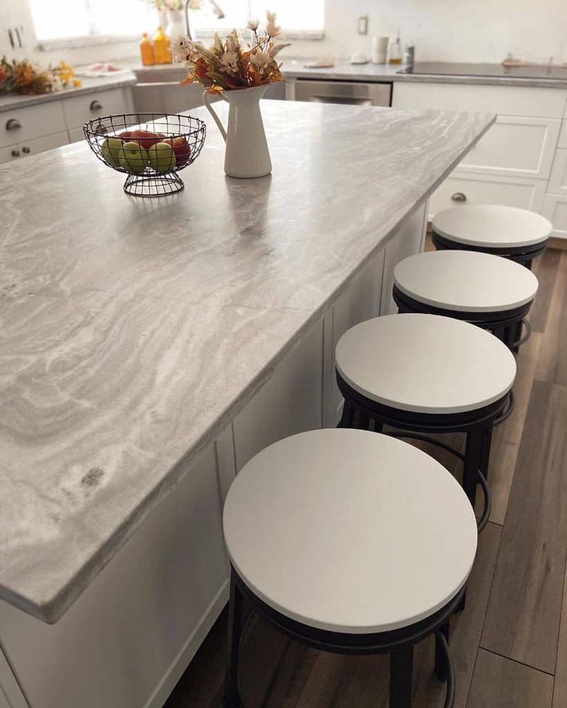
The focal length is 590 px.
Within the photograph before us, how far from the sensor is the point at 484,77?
3.30 meters

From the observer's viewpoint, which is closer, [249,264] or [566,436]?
[249,264]

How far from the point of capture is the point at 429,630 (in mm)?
841

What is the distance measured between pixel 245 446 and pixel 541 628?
0.90 meters

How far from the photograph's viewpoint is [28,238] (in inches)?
52.2

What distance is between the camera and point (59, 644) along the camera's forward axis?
0.88 meters

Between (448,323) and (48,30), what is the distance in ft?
12.9

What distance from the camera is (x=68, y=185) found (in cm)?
167

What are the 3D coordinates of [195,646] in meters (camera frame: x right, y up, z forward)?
(-0.20, -0.65, 1.32)

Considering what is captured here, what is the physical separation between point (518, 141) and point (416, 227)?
151 centimetres

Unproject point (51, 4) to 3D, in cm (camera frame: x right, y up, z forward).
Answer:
(-158, 239, 405)

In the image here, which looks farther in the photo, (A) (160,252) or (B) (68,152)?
(B) (68,152)

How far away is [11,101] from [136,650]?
9.78 feet

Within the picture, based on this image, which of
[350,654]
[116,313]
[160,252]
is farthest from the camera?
[160,252]

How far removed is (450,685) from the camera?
1237mm

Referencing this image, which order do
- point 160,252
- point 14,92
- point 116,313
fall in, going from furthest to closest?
point 14,92
point 160,252
point 116,313

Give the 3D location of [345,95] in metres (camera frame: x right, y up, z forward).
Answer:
(0.38, 1.59, 3.65)

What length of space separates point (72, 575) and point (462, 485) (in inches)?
45.7

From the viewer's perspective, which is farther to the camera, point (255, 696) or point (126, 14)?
point (126, 14)

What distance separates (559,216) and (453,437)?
205 centimetres

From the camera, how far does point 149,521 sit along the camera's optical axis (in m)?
1.04

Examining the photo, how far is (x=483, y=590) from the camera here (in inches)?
62.3

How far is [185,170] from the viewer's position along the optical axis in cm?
180
